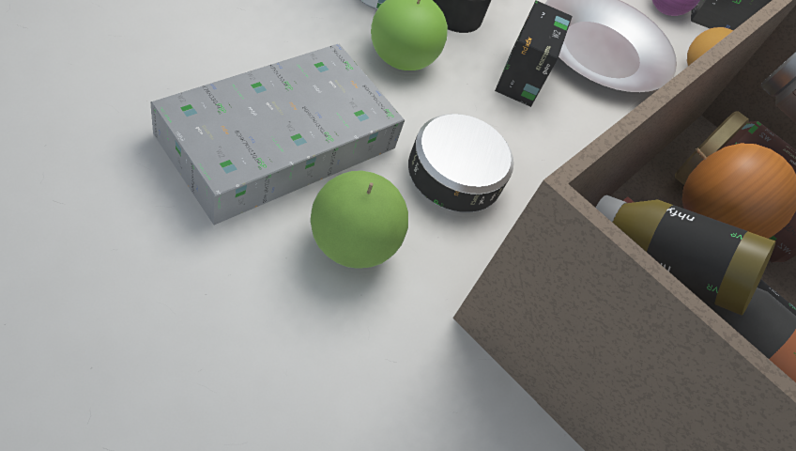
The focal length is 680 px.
### If I'm looking through this camera, how far away is the plate at (x=616, y=45) (cm)? A rough figure will do.
75

### Which sits closer to the camera, the bottle at (x=696, y=249) or the can at (x=460, y=163), in this frame?
bottle

### between the box at (x=534, y=54) and point (x=776, y=220) which is further from camera
box at (x=534, y=54)

### So how far away from us is point (x=416, y=373) in this picture (cm)? A rough figure will do.
48

### Distance of point (x=5, y=409) from the lens (cm)? A rough figure will do.
41

### What's the depth of point (x=543, y=75) in this frame (cm)? A rough figure will do.
63

### Between point (x=275, y=50) and point (x=779, y=166), what's closest to the camera?
point (x=779, y=166)

